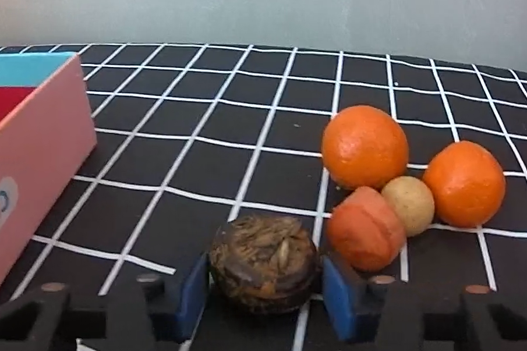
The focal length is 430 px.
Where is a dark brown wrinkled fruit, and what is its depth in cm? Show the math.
Pixel: (264, 262)
Endpoints: (264, 215), (264, 314)
Apparent span = 314 - 215 = 99 px
Physical span ≈ 3.1 cm
Distance = focal length × physical span / apparent span = 430 × 3.1 / 99 = 13.5 cm
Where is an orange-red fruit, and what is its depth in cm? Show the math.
Pixel: (364, 231)
Endpoints: (340, 204), (393, 258)
Apparent span = √((393 - 340)² + (258 - 204)²) = 76 px
Physical span ≈ 3.0 cm
Distance = focal length × physical span / apparent span = 430 × 3.0 / 76 = 17.0 cm
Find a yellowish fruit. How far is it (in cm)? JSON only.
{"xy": [407, 194], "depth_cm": 17.6}
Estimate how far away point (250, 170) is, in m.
0.23
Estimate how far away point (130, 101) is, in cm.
29.2
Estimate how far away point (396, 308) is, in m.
0.08
